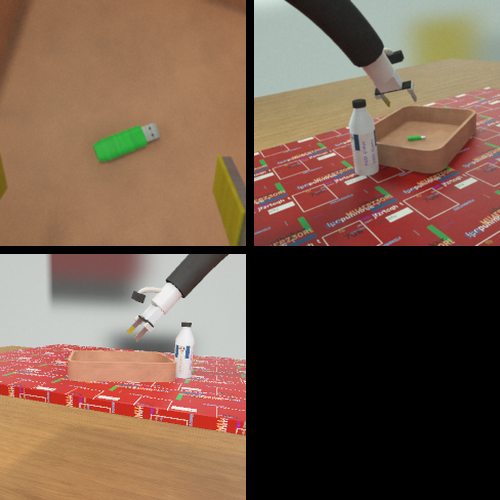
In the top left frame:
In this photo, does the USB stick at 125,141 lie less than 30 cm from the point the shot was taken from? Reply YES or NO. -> YES.
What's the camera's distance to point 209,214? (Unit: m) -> The camera is 0.221 m from point 209,214.
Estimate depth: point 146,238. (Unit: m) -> 0.211 m or so.
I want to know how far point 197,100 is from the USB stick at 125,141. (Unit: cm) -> I'd say 7.2 cm.
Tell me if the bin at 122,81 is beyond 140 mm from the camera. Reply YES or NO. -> YES.
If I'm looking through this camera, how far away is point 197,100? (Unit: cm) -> 24.0 cm from the camera.
